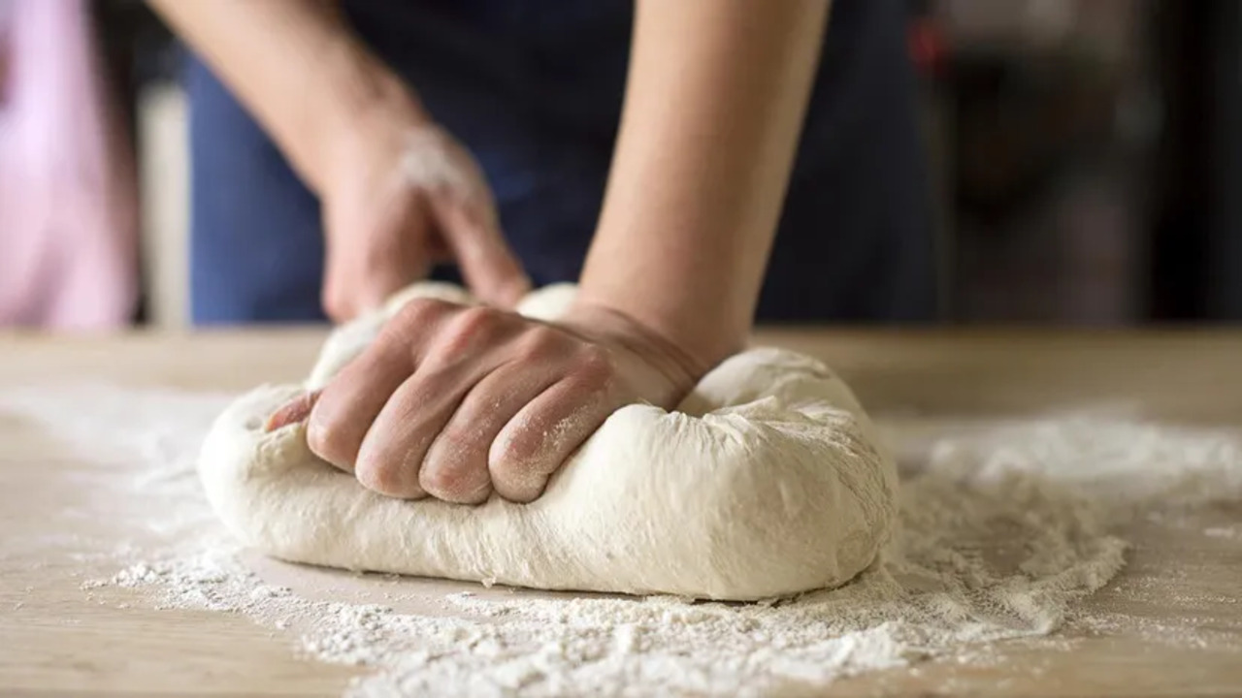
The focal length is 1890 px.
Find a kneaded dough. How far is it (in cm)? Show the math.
Position in the image: (611, 503)
Endpoints: (209, 489), (895, 489)
Span in pixels = 895 - 209 = 686 px
Actual span ≈ 27.0 cm
Depth = focal length · actual span / span in pixels = 1890 · 27.0 / 686 = 74.4 cm
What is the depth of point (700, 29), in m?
0.858
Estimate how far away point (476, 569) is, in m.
0.755
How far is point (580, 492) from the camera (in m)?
0.740
